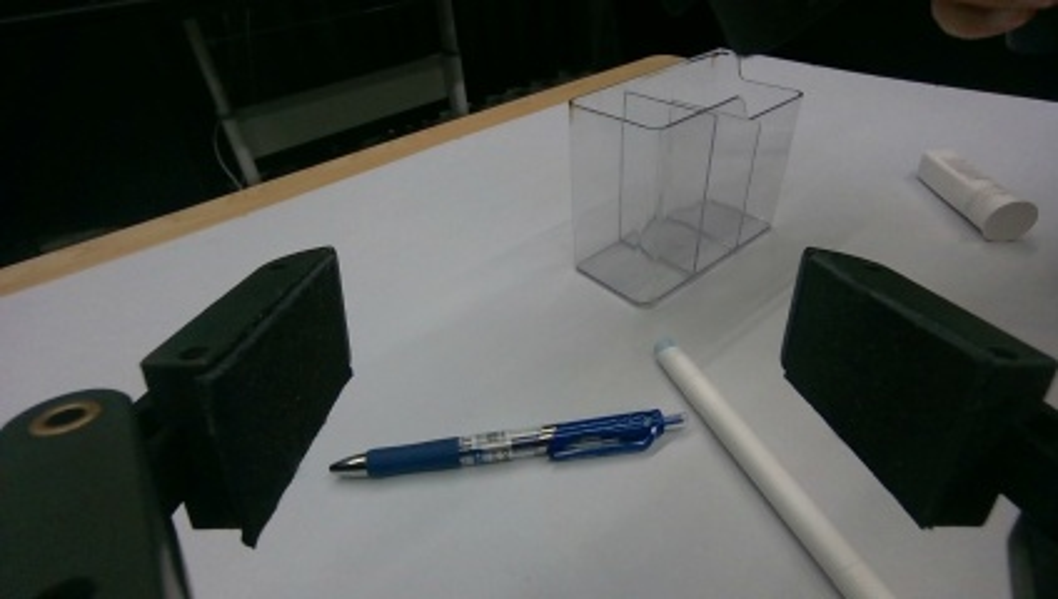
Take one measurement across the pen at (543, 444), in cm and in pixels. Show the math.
True span: about 14.9 cm
Edges: (336, 473), (682, 425)
Span in the image = sqrt((682 - 336)^2 + (473 - 425)^2) = 349 px
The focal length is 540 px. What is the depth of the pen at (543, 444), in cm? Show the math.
Depth = focal length * true span / span in the image = 540 * 14.9 / 349 = 23.1 cm
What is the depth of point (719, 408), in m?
0.23
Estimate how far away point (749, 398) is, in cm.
24.5
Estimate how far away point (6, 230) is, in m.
1.61
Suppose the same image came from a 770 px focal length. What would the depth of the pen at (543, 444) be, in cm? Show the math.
Depth = focal length * true span / span in the image = 770 * 14.9 / 349 = 32.9 cm
